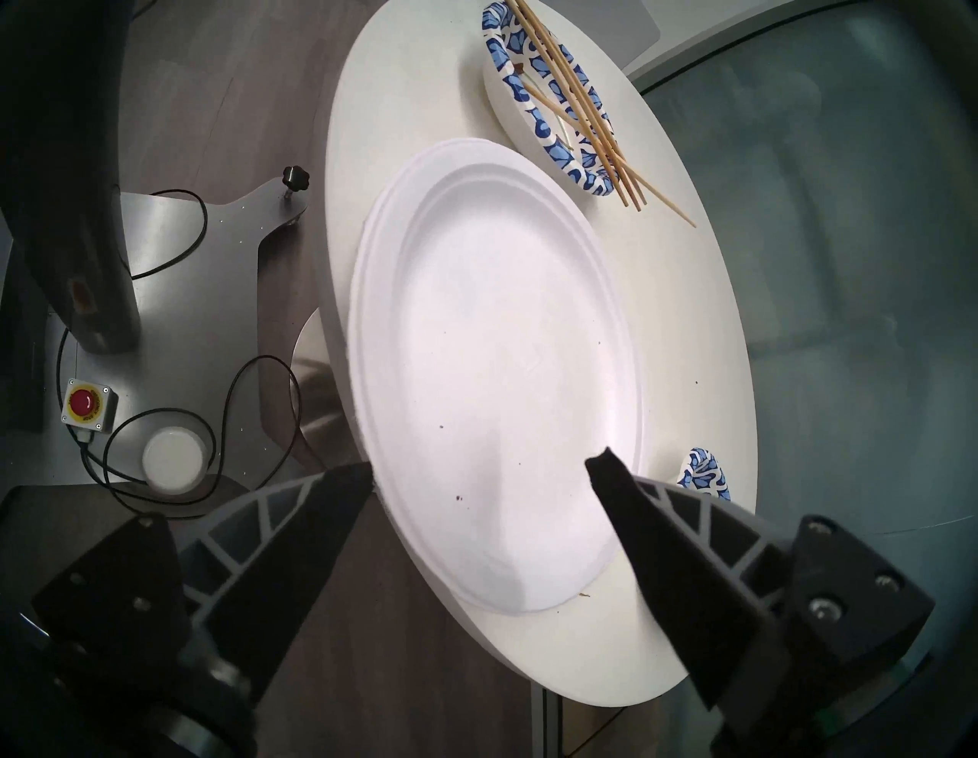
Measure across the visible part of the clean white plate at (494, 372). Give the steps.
Physical span ≈ 24.9 cm
Edges: (441, 143), (545, 608)
Apparent span = √((545 − 441)² + (608 − 143)²) = 476 px
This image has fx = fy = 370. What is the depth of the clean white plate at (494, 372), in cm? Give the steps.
Distance = focal length × physical span ÷ apparent span = 370 × 24.9 ÷ 476 = 19.4 cm
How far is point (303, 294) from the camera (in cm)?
90.2
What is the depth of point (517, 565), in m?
0.186
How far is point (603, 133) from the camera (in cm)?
32.1
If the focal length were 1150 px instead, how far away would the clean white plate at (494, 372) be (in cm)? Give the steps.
Distance = focal length × physical span ÷ apparent span = 1150 × 24.9 ÷ 476 = 60.2 cm
